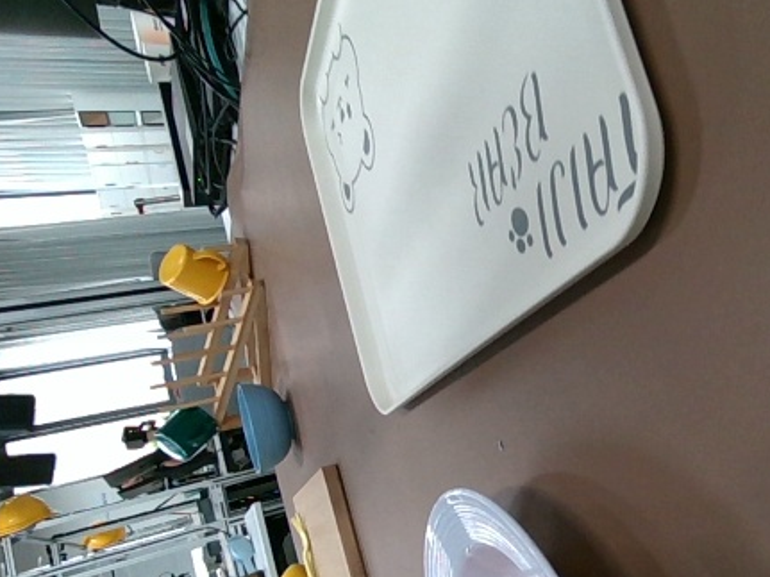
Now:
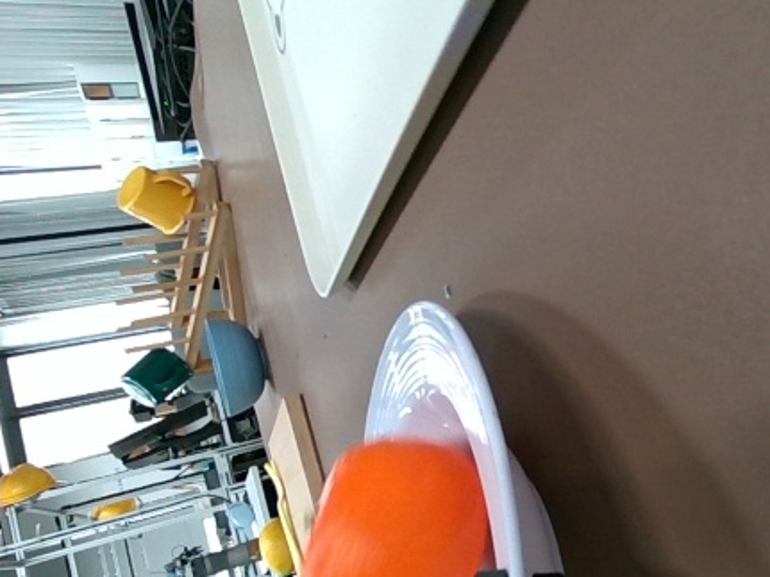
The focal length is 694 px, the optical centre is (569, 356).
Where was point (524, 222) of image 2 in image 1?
[568, 429]
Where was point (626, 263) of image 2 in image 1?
[639, 483]
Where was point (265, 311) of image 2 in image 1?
[296, 379]
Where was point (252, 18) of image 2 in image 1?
[321, 177]
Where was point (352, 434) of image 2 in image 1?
[395, 515]
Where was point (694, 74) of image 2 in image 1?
[682, 402]
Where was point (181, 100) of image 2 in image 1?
[217, 182]
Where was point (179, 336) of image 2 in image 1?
[208, 395]
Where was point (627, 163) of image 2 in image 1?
[642, 429]
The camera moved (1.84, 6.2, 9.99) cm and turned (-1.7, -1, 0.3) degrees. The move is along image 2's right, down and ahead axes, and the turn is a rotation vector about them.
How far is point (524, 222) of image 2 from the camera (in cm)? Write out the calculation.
Match in image 1: (568, 429)
Lens distortion: small
Corrected for the turn = (568, 429) rotated by (1.7, 1, -0.3) degrees = (580, 408)
Parallax in y = 408 - 222 = 186 px
Pixels from centre = 408 - 356 = 52 px
Depth = (focal length * move down - pixels from centre * move ahead) / parallax = (694 * 6.2 - 52 * 9.99) / 186 = (4302.8 - 519.48) / 186 = 3783.32 / 186 = 20.3 cm
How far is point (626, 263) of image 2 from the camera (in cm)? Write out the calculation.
Match in image 1: (639, 483)
Lens distortion: small
Corrected for the turn = (639, 483) rotated by (1.7, 1, -0.3) degrees = (651, 462)
Parallax in y = 462 - 263 = 199 px
Pixels from centre = 462 - 356 = 106 px
Depth = (focal length * move down - pixels from centre * move ahead) / parallax = (694 * 6.2 - 106 * 9.99) / 199 = (4302.8 - 1058.94) / 199 = 3243.86 / 199 = 16.3 cm
